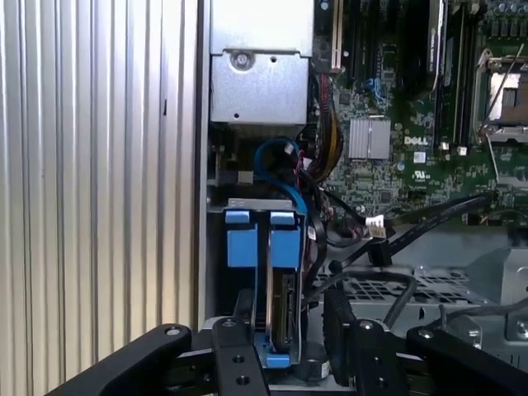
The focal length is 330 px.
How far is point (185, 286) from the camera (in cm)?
38.9
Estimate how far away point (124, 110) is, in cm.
37.3
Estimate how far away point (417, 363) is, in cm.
10.1
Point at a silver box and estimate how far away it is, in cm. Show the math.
Pixel: (265, 91)
Endpoints: (211, 62), (308, 62)
Size in pixels = 308 − 211 = 97 px
True size ≈ 6.2 cm
Distance from the camera = focal length × true size / size in pixels = 330 × 6.2 / 97 = 21.1 cm
